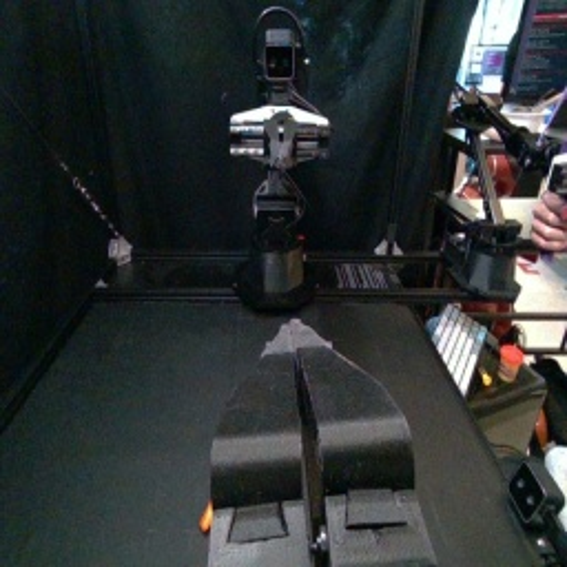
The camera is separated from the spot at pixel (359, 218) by 96.5 centimeters.
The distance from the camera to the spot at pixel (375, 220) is 96.6 centimeters.
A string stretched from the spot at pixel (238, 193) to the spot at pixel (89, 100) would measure 37.8 centimeters.
